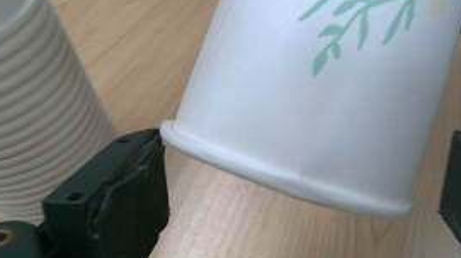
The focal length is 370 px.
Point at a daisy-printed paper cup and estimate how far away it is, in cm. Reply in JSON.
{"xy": [308, 107], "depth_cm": 8.5}
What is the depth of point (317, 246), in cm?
18.1
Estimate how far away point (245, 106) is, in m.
0.088
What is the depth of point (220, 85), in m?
0.090
